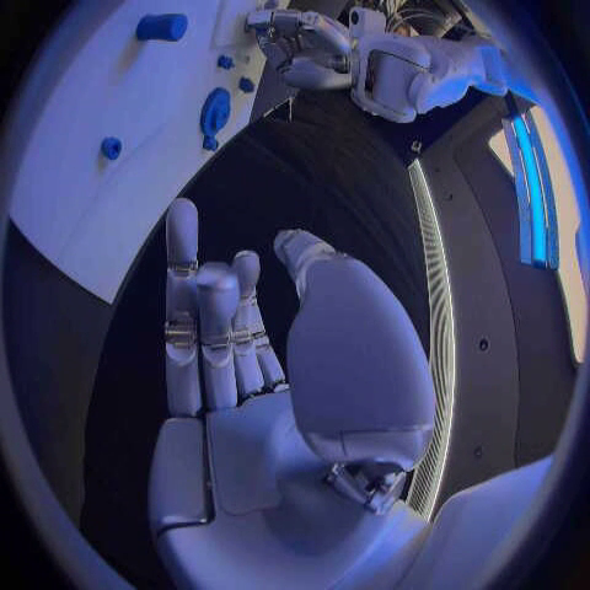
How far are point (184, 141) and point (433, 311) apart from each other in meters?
2.324

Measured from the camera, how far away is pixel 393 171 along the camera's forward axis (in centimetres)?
198.2

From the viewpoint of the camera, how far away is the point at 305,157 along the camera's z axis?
3.856ft

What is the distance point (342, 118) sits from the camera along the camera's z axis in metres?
1.720

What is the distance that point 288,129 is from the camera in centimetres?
118.2

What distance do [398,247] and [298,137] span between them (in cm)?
131.3

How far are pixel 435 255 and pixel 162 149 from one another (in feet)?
8.464

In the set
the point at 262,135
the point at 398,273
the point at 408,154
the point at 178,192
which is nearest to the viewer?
the point at 178,192

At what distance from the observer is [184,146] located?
0.166 metres

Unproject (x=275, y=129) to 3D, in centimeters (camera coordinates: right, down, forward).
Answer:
(-12.2, -110.0, 112.1)

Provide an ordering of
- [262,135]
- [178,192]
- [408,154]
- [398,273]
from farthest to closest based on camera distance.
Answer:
[408,154]
[398,273]
[262,135]
[178,192]

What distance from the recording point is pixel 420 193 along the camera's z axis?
6.659ft

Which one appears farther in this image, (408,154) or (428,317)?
(408,154)

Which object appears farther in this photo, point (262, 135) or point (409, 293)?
point (409, 293)

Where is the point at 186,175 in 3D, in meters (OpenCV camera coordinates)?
(-0.164, -0.151, 0.205)

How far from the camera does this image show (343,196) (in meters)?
1.265

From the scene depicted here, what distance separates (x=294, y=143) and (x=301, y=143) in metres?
0.084

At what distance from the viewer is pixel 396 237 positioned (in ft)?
4.960

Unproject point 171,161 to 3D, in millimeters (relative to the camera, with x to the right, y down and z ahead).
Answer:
(-154, -138, 156)

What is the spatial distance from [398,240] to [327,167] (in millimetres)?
975

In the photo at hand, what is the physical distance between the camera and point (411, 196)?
207.8cm

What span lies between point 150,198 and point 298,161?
1.240 metres

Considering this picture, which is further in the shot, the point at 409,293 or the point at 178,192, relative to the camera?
the point at 409,293
